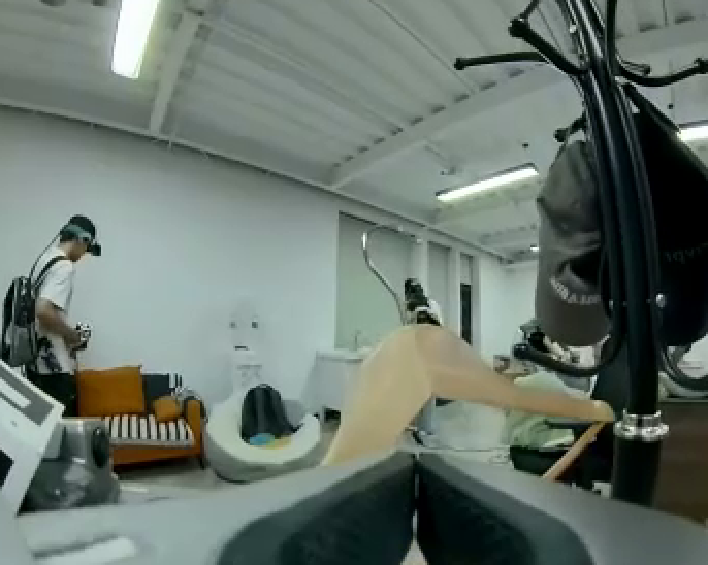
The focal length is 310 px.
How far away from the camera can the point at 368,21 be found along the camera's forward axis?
1.734 meters

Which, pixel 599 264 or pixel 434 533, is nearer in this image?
pixel 434 533

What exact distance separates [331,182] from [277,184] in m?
0.616

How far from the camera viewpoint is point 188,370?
2.762 metres

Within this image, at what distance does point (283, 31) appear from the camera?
6.064ft

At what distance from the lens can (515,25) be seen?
237 millimetres

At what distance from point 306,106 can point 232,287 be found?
1.840 meters

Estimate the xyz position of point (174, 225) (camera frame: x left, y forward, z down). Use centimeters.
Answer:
(171.1, 285.2, -53.9)

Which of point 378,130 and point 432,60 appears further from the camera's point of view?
point 378,130

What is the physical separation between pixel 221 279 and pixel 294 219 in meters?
1.049

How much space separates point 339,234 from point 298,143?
1194mm

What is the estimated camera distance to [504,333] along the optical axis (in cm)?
500.6

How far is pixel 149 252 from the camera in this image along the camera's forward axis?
2705 mm

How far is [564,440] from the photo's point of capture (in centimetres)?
116.3

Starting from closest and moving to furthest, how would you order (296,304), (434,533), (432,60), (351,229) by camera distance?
(434,533) < (432,60) < (296,304) < (351,229)

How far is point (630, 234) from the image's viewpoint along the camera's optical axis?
230 mm

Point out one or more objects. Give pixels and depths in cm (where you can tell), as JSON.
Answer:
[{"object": "coat stand", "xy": [630, 291], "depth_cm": 22.8}, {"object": "clothes hanger", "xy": [422, 376]}]

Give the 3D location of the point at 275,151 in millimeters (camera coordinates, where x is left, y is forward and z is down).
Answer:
(882, 3324, -1421)
